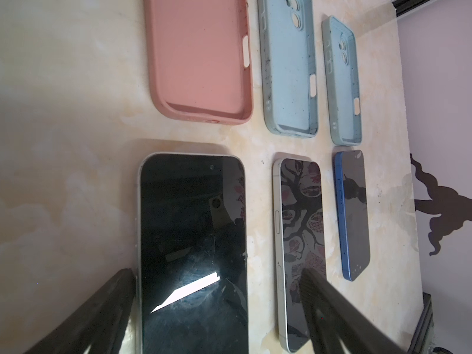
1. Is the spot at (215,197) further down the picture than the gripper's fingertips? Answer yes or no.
No.
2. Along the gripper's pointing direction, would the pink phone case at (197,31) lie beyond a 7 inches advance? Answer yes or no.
no
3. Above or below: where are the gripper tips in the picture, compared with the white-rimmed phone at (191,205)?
In the picture, the gripper tips are below the white-rimmed phone at (191,205).
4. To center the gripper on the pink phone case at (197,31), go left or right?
Left!
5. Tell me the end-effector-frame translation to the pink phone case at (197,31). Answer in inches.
In the end effector's own frame, reaching the pink phone case at (197,31) takes a move of 0.4 inches to the left, 4.1 inches up and 3.6 inches forward.
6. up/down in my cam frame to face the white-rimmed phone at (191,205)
Shift up, then it points at the white-rimmed phone at (191,205).
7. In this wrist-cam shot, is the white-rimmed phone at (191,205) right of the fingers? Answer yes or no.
no
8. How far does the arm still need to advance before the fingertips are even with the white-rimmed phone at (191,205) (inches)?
That'd be 1.2 inches.
